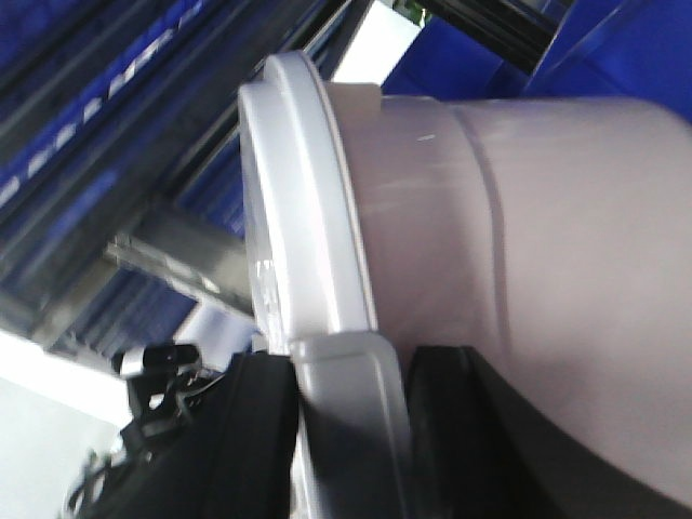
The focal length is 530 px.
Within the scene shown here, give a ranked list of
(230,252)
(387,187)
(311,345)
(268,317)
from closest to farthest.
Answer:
(311,345) → (387,187) → (268,317) → (230,252)

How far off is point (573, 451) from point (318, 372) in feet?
0.146

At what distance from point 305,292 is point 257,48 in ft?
2.024

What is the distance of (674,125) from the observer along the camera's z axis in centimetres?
16.5

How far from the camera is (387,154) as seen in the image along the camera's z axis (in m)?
0.132

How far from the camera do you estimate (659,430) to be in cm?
13.8

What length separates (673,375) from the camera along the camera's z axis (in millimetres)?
138

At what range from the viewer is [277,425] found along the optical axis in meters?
0.084

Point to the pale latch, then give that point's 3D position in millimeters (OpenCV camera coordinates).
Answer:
(346, 377), at (0, 26, 100)

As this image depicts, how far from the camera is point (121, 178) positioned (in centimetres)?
54.8

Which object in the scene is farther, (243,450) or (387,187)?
(387,187)

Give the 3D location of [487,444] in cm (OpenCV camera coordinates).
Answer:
(2.2, 3.1, 8.3)

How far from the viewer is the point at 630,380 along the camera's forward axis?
0.135 metres

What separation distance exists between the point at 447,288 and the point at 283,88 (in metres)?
0.062

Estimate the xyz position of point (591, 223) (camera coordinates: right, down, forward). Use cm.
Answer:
(6.4, -0.5, 14.0)

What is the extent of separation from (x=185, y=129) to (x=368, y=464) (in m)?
0.502

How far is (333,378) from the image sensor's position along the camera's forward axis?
0.100 m

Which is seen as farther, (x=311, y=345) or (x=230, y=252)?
(x=230, y=252)
